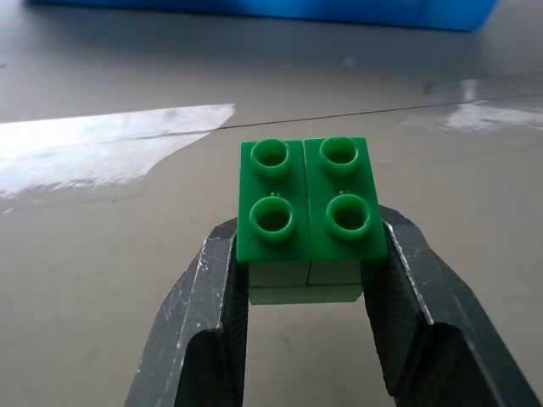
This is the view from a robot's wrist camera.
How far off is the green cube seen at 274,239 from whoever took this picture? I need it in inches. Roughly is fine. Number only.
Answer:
3
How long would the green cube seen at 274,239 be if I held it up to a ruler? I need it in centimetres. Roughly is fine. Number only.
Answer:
4
